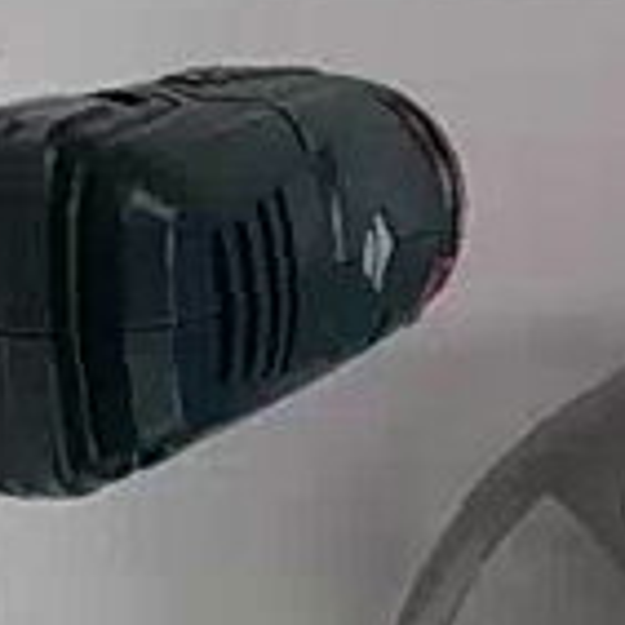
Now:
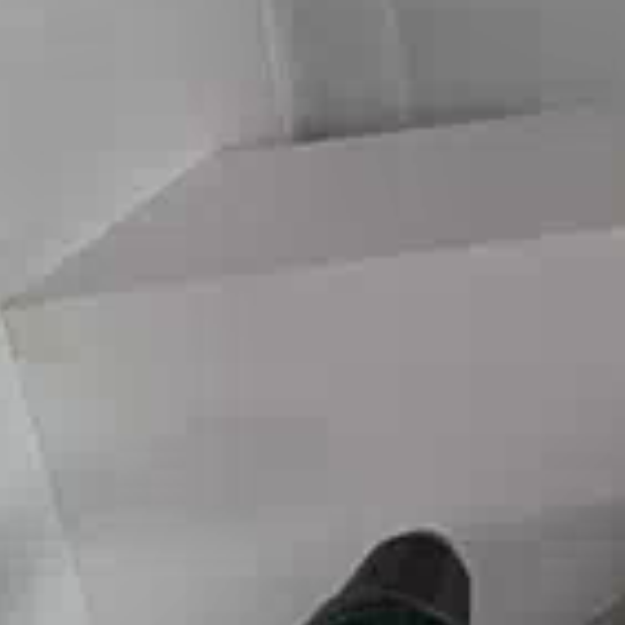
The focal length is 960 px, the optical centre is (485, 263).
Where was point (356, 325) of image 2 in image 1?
[340, 55]
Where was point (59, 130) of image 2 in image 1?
out of view
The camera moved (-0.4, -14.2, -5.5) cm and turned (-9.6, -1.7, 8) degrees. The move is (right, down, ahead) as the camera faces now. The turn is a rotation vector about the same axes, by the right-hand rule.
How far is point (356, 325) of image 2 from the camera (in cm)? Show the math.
Match in image 1: (340, 55)
Lens distortion: small
Without the rotation = (340, 55) rotated by (9.6, 1.7, -8) degrees = (322, -98)
Disparity in y = -98 - 325 = -423 px
Pixels from centre = -98 - 263 = -361 px
Depth = (focal length * move down - pixels from centre * move ahead) / disparity = (960 * (-14.2) - (-361) * (-5.5)) / (-423) = (-13632 - 1985.5) / (-423) = -15617.5 / (-423) = 36.9 cm
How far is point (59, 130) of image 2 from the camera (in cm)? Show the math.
Match in image 1: out of view, so can't triangulate
Depth by eye ~ 43.5 cm
